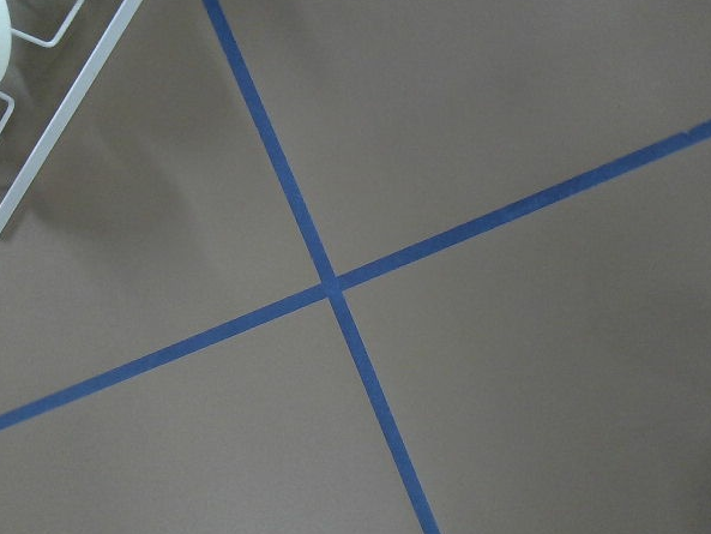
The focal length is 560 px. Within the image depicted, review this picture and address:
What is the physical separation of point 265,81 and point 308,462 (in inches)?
9.87

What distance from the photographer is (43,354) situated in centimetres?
38.8

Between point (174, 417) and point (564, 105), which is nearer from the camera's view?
point (564, 105)

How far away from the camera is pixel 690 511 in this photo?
343mm

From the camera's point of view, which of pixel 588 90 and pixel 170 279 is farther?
pixel 170 279

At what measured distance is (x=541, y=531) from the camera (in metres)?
0.35

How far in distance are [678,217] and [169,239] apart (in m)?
0.32

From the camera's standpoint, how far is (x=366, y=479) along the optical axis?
367mm

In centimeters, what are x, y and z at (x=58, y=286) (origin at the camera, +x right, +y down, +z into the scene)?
(-20.3, 1.3, 38.4)

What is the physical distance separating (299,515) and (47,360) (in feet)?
0.67

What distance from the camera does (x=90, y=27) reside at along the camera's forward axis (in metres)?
0.37

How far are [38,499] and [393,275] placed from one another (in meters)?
0.30

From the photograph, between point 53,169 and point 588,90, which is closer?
point 588,90

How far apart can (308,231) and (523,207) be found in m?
0.14

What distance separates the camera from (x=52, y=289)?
38.4 centimetres

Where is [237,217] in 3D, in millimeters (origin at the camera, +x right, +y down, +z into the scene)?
(-77, -32, 366)

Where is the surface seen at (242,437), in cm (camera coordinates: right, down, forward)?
(-7.5, 11.4, 37.5)

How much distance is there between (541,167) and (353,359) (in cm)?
16.9

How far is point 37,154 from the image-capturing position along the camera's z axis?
37.0cm

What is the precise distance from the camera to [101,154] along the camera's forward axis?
37.4cm

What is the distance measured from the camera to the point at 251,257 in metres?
0.37
